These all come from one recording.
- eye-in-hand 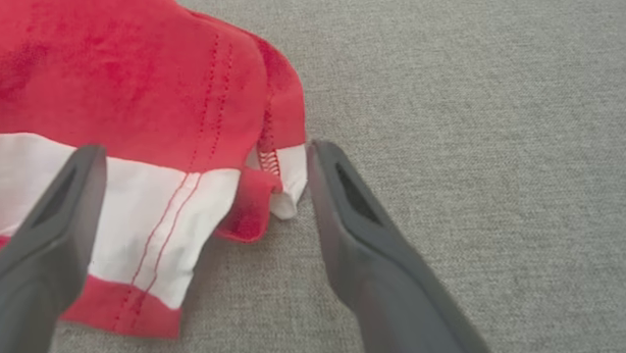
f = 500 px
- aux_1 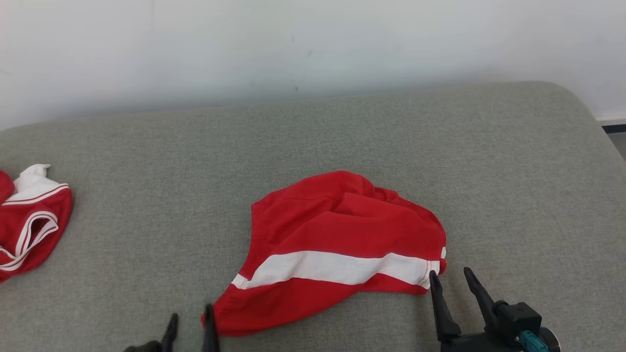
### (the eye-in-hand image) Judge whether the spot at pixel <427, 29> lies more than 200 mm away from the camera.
yes

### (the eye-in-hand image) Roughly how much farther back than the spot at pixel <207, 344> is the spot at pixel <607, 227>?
28 mm

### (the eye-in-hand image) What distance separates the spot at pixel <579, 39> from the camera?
252 mm

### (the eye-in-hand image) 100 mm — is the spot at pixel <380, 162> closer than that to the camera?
no

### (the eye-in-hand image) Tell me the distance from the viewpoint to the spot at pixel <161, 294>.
142 mm

